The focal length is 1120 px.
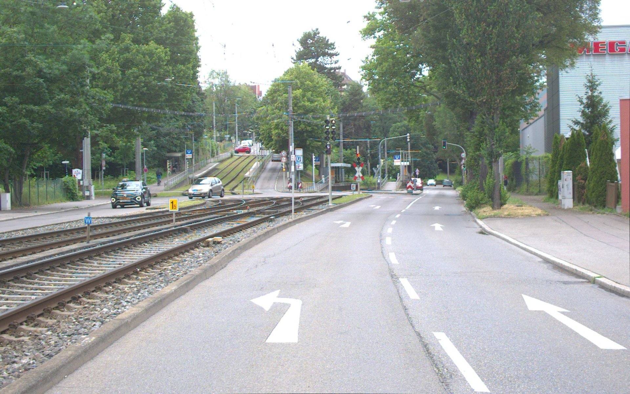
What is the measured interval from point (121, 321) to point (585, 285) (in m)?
8.73

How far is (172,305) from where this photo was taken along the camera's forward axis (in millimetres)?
12992

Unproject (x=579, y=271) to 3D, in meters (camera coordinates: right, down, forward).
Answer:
(4.67, 1.36, 19.72)

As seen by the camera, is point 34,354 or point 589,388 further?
point 34,354

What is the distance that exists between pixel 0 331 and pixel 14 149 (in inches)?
2046

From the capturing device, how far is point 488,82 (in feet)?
141

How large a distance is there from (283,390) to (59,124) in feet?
191

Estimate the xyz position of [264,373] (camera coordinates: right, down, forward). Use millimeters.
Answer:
(-368, 1375, 8621)

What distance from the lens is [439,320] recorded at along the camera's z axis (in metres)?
11.9

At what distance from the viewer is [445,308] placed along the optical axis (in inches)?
519

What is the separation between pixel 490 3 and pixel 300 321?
108ft

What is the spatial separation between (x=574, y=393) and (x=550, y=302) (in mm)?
6194

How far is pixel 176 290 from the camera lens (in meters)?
13.8

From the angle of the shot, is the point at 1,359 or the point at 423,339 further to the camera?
the point at 423,339

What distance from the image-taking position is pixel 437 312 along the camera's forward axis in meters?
12.7

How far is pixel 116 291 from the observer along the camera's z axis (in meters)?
15.1

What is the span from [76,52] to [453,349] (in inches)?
2352

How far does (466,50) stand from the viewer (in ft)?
142

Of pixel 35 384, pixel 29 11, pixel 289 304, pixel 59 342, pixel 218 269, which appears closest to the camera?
pixel 35 384

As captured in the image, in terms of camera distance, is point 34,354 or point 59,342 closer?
point 34,354

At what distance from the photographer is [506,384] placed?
828cm

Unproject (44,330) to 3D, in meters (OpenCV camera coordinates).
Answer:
(-2.70, 1.37, 11.29)

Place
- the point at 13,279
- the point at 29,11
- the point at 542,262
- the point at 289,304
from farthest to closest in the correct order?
the point at 29,11
the point at 542,262
the point at 13,279
the point at 289,304
